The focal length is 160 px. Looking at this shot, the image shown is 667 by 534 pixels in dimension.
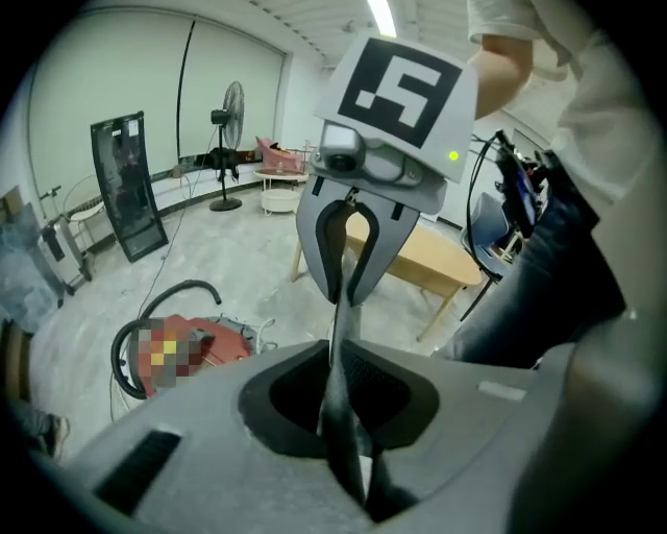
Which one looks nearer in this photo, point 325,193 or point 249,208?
point 325,193

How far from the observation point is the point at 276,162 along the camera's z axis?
6.948 feet

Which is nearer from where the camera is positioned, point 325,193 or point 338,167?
point 338,167

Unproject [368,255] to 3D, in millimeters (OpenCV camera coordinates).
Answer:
(29, -7, 128)

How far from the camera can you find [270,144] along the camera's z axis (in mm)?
2180

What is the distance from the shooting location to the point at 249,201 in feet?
6.33

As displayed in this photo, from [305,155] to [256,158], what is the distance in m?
1.12

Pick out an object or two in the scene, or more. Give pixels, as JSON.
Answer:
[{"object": "bag", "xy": [339, 374]}, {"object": "fan", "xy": [228, 114]}]

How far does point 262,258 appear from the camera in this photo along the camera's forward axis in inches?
43.98

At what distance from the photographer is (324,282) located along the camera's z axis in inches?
5.58

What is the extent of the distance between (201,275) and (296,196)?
51.96 inches

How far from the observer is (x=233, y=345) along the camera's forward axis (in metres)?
0.25

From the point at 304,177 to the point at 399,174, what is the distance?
177.7 cm

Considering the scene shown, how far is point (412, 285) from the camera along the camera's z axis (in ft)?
3.92

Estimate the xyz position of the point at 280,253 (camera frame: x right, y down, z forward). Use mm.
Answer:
(-416, -75, 1196)

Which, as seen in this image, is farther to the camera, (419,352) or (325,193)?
(419,352)

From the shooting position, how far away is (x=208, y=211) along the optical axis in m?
1.55

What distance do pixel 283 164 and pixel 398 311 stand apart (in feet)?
8.28
